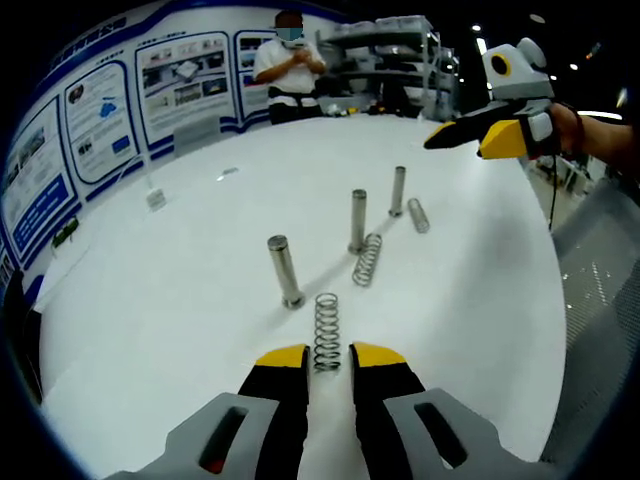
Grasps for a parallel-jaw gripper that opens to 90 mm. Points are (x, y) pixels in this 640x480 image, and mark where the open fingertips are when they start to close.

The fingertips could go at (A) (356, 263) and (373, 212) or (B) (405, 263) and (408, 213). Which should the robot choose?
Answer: A

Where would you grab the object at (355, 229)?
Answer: [[336, 230], [379, 221]]

